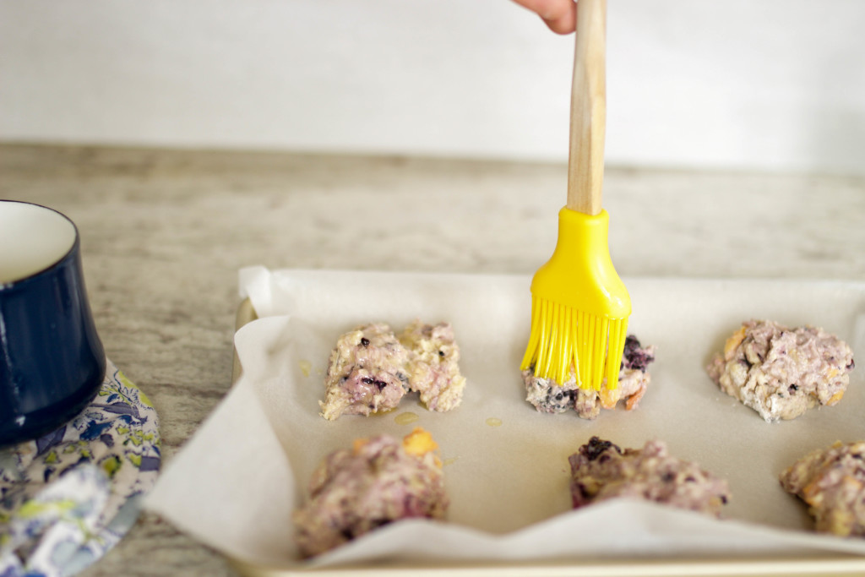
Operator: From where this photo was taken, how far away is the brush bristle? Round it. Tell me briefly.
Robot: 41 centimetres from the camera.
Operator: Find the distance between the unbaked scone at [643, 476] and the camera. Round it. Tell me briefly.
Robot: Approximately 35 centimetres.
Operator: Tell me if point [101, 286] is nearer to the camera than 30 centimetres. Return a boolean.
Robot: False
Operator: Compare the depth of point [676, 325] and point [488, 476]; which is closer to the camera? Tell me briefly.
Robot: The closer one is point [488, 476].
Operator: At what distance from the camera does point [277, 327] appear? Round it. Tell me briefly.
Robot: 44 centimetres from the camera.
